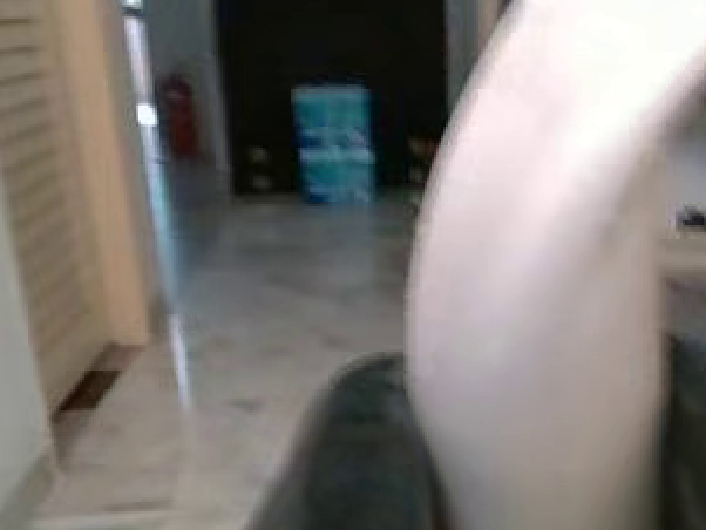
### If you measured straight from the point at x=439, y=209 to the point at x=498, y=376 with a ruler, what would you get, in millimetres?
I get 13 mm.

### I need to know if the point at x=498, y=376 is closer than 27 mm to the camera. Yes or no?
No

### In the actual world, the point at x=561, y=449 is how far from the point at x=432, y=367, in millimetres?
Roughly 11 mm in a straight line.

### How much distance separates the camera from the point at x=439, y=209, in millimetres?
70 mm from the camera.

### How far would I have to move to get from the point at x=510, y=43 to the point at x=491, y=324 in a straight line, in millimetres?
Approximately 20 mm.

### How far away does the point at x=491, y=324 sit from the point where this was shot, in millimetres?
67 mm or so.

